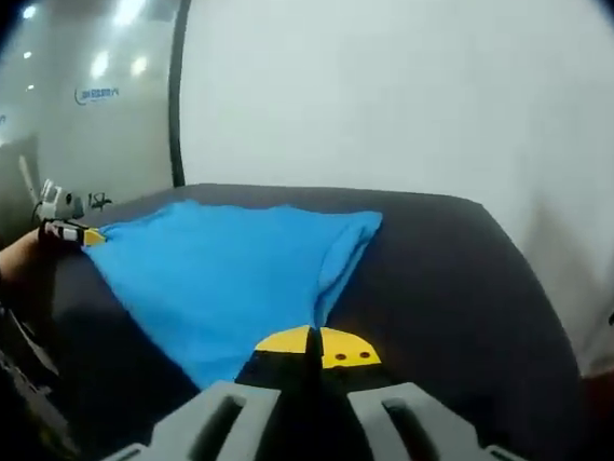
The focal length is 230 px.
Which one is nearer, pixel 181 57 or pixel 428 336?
pixel 428 336

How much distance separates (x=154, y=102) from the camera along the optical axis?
32.16 inches

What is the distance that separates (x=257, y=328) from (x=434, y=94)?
0.609 m

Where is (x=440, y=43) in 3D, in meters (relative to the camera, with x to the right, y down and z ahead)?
(0.336, -0.477, 0.356)

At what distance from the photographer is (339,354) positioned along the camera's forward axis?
3.31 inches

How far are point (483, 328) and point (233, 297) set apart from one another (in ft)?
0.666

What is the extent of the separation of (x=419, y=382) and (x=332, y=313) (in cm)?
8.4

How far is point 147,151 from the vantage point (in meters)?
0.873

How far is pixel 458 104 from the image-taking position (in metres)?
0.408

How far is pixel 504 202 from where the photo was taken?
0.426 m

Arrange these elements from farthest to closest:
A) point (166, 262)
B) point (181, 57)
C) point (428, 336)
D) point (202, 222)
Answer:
point (181, 57), point (202, 222), point (166, 262), point (428, 336)

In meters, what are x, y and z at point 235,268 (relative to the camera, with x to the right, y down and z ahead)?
(-0.074, 0.039, 0.227)

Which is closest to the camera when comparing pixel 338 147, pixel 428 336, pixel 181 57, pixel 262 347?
pixel 262 347

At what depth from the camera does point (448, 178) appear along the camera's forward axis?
49.5 cm

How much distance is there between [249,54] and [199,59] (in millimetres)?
358

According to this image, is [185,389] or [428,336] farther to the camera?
[428,336]

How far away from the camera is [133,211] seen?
21.83 inches

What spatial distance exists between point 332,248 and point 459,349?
0.167 m

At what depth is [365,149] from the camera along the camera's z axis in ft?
1.917

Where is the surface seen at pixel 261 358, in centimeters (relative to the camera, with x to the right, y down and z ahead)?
(-1.9, 5.1, 7.9)

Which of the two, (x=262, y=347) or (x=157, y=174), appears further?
(x=157, y=174)

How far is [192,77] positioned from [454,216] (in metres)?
1.179

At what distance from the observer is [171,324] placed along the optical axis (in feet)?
0.487
